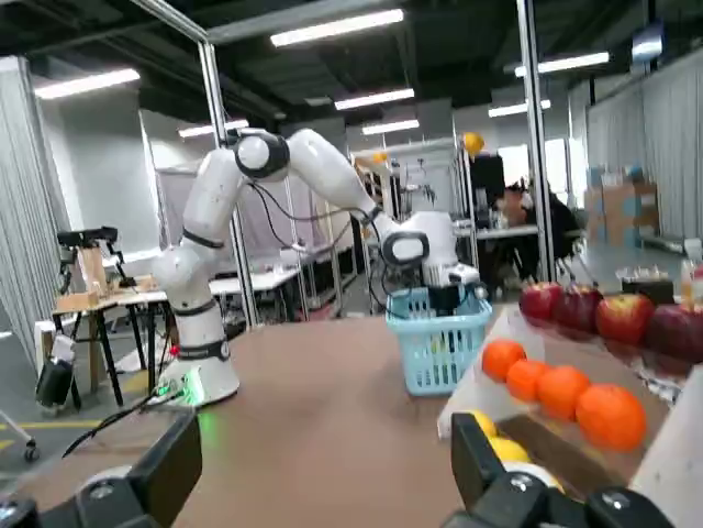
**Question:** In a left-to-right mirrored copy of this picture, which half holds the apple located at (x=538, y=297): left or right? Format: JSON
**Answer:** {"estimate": "left"}

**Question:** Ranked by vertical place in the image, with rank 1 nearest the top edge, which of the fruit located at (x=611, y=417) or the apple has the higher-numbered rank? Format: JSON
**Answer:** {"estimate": "the fruit"}

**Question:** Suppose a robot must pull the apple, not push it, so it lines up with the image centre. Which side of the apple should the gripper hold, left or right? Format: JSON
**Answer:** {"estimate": "left"}

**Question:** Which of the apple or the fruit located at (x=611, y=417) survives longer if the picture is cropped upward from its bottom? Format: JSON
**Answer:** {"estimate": "the apple"}

